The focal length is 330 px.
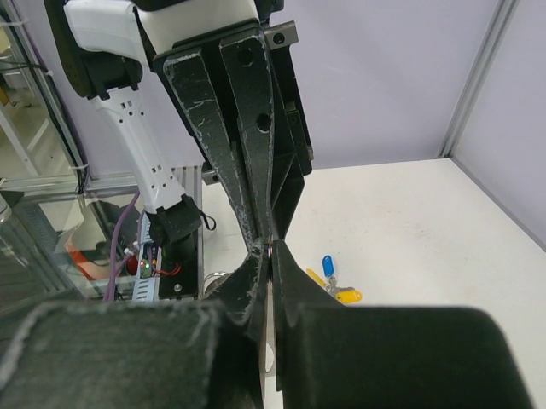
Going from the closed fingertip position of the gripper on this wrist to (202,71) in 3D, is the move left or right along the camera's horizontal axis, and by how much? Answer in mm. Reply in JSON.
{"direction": "left", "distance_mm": 33}

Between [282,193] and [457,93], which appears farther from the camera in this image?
[457,93]

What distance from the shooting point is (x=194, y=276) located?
2.036ft

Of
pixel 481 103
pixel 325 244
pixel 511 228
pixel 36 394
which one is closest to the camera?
pixel 36 394

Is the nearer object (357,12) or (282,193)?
(282,193)

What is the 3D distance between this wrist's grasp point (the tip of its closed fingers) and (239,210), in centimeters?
3.3

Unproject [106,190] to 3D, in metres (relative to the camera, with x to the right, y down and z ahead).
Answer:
(-0.420, -0.041, 0.825)

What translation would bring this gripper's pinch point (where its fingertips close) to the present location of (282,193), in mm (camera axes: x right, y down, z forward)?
(7, -26, 61)

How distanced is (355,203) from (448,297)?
11.32 inches

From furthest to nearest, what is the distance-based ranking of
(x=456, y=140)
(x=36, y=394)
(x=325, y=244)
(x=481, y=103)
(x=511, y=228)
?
(x=456, y=140)
(x=481, y=103)
(x=511, y=228)
(x=325, y=244)
(x=36, y=394)

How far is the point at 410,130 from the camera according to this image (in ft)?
3.062

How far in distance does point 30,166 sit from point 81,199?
150.1 centimetres

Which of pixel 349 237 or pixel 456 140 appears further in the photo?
pixel 456 140

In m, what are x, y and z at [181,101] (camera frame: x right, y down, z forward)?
(-0.047, -0.053, 0.167)

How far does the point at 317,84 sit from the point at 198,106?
694 millimetres

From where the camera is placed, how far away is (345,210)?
769mm

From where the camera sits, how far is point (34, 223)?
0.872 metres

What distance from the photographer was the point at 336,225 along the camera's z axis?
0.735 meters

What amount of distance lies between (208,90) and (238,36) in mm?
29

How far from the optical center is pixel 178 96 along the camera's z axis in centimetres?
16.6

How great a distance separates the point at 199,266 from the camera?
638 millimetres

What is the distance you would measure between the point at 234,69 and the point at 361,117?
782mm

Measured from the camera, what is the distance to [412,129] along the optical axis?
3.051ft

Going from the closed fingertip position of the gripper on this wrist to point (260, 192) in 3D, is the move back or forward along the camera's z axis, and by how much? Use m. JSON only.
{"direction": "forward", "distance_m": 0.022}

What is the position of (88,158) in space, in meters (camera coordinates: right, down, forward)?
(-0.462, -0.121, 0.818)

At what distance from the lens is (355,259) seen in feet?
2.171

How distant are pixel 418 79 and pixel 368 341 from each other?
0.939 metres
